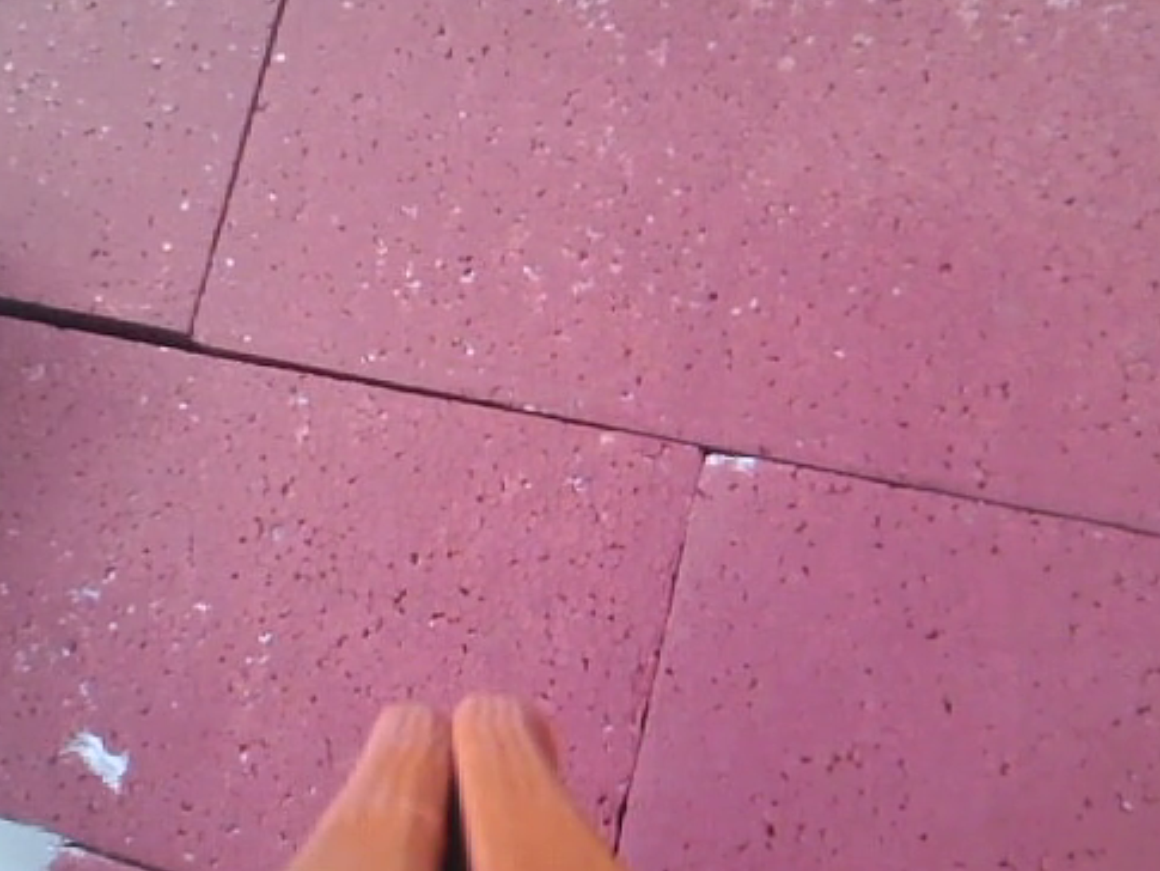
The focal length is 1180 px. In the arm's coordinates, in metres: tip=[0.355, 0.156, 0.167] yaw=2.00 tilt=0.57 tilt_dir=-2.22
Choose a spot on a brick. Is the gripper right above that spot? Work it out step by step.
Brick: pixel (936, 764)
Going straight down, the gripper lands at: (631, 712)
Offset right in the image: about 0.060 m
Offset up in the image: about -0.008 m
Image right, in the arm's axes = (cos(yaw), sin(yaw)) = (cos(2.00), sin(2.00)) = (-0.416, 0.909)
Image up, in the arm's axes = (-sin(yaw), cos(yaw)) = (-0.909, -0.416)
Move = offset right * image right + offset up * image up = 0.060 * (-0.416, 0.909) + (-0.008) * (-0.909, -0.416) = (-0.018, 0.058) m
New position = tip + move = (0.355, 0.156) + (-0.018, 0.058) = (0.337, 0.214) m
Distance to move = sqrt((-0.018)^2 + 0.058^2) = 0.061 m
Lined up (within 0.02 m)? 0.061 >= 0.02, so no
